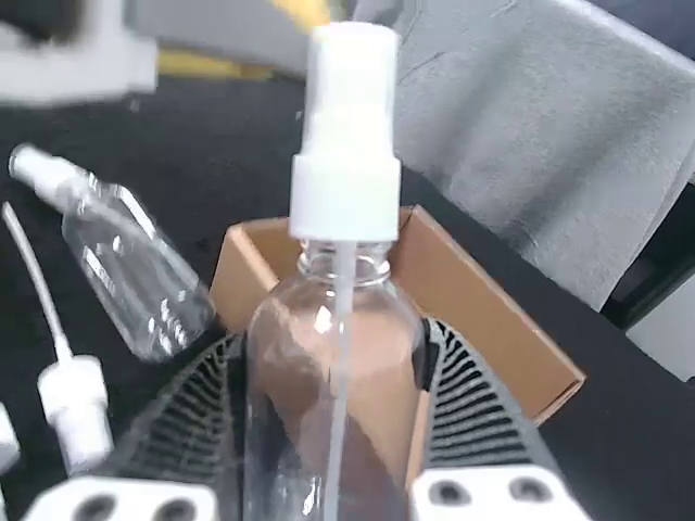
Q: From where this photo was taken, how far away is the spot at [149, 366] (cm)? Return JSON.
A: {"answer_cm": 23}
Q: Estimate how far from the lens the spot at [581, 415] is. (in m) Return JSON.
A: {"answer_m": 0.33}
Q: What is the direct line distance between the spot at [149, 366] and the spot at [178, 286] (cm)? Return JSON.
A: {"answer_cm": 4}
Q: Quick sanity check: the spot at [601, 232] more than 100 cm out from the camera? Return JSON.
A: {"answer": false}
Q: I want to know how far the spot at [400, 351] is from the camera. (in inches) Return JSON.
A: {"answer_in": 4}
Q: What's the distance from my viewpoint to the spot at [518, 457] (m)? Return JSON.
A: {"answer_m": 0.08}
